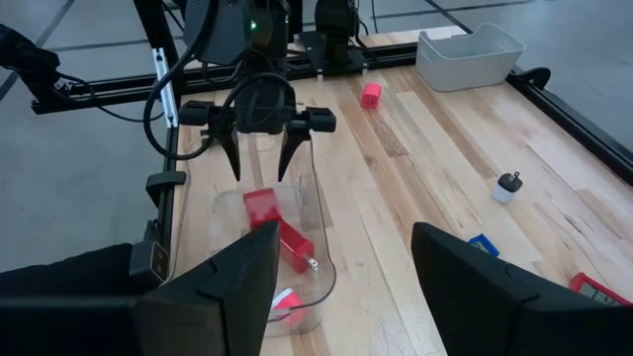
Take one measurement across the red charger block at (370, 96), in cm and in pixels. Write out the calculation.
Real span ≈ 5.2 cm
Opposite edges: (368, 107), (374, 83)
Span in pixels = sqrt((374 - 368)^2 + (107 - 83)^2) = 25 px
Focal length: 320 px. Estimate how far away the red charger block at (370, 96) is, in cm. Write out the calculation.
Depth = focal length * real span / span in pixels = 320 * 5.2 / 25 = 66.6 cm
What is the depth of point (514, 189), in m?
0.48
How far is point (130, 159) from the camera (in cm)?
183.5
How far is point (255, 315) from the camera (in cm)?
8.0
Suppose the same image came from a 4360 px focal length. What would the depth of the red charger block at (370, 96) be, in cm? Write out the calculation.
Depth = focal length * real span / span in pixels = 4360 * 5.2 / 25 = 906.9 cm
